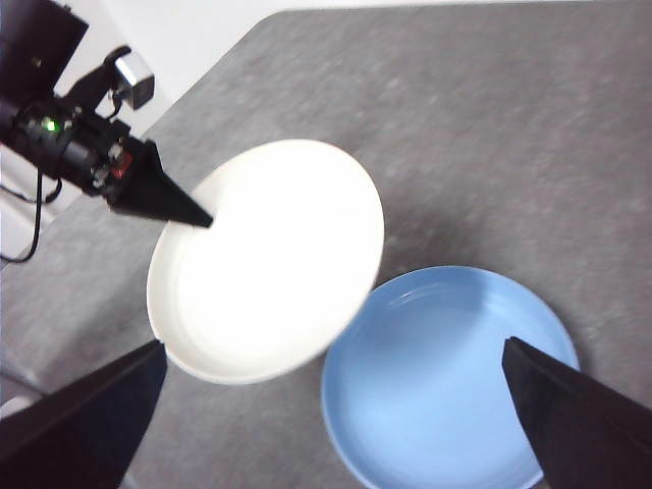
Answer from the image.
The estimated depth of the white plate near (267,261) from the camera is 366 mm.
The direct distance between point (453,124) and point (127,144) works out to 375 mm.
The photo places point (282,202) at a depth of 377 mm.
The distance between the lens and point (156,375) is 118 mm.
